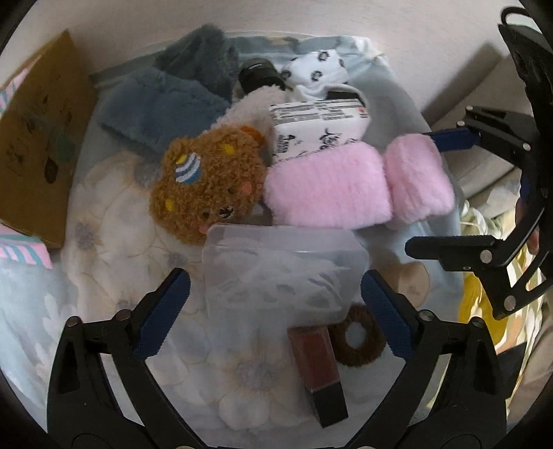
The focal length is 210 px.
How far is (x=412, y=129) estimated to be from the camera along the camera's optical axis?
173 millimetres

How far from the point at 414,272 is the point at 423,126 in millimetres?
162

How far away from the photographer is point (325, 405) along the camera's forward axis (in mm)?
96

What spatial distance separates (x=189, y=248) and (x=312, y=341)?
0.321 ft

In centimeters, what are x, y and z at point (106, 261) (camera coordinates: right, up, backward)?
(-13.4, -2.8, -12.8)

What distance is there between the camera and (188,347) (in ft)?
0.373

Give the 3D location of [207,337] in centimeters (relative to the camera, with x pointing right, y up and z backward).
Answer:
(-4.3, -7.0, -11.7)

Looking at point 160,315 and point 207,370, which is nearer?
point 160,315

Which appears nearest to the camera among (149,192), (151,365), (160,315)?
(160,315)

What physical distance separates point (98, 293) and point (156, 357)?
0.232 ft

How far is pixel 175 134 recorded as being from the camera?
14.3 centimetres

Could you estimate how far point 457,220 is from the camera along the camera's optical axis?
14.5 centimetres

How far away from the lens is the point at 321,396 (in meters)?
0.098

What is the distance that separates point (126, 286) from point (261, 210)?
0.116 meters

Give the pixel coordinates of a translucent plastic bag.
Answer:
(280, 273)

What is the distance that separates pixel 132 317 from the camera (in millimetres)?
63

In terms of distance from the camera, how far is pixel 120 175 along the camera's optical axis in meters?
0.152

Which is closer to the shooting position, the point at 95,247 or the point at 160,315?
the point at 160,315
